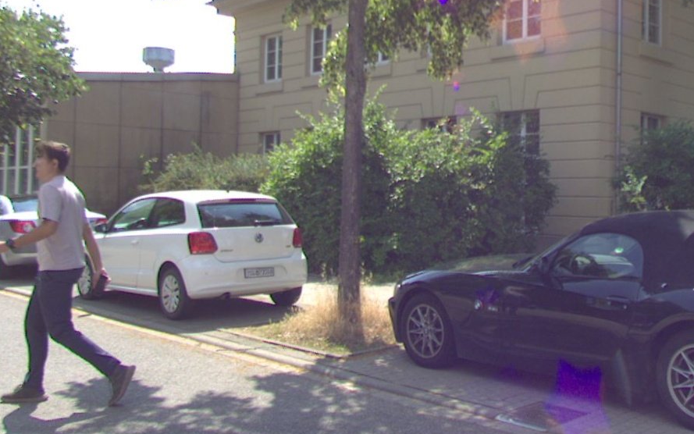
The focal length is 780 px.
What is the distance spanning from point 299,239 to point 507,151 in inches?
275

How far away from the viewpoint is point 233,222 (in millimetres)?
9170

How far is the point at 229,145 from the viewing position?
88.5 feet

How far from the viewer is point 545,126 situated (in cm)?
1686

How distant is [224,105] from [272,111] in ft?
7.20

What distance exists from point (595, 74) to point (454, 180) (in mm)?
4357

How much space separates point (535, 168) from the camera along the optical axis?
1534 cm

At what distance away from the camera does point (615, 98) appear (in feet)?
52.9

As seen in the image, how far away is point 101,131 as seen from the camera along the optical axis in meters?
24.4

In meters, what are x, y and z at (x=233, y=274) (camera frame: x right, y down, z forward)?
(-1.24, 0.61, 9.06)

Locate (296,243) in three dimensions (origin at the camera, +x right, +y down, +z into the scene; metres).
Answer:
(-0.60, 0.32, 9.87)

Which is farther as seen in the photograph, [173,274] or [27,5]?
[27,5]

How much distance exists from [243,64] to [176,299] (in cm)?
1873

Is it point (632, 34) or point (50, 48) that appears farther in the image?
point (50, 48)

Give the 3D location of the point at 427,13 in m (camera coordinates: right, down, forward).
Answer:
(0.97, -2.38, 9.23)

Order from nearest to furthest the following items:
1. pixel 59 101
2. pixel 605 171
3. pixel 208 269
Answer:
pixel 208 269 → pixel 605 171 → pixel 59 101

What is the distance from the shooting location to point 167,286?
924 cm

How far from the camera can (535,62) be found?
55.9 ft

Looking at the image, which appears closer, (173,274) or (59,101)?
(173,274)

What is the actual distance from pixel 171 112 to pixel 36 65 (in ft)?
26.6

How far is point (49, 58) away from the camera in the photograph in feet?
64.0

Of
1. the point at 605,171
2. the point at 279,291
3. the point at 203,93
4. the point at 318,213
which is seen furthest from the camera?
the point at 203,93

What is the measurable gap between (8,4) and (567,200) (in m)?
14.0
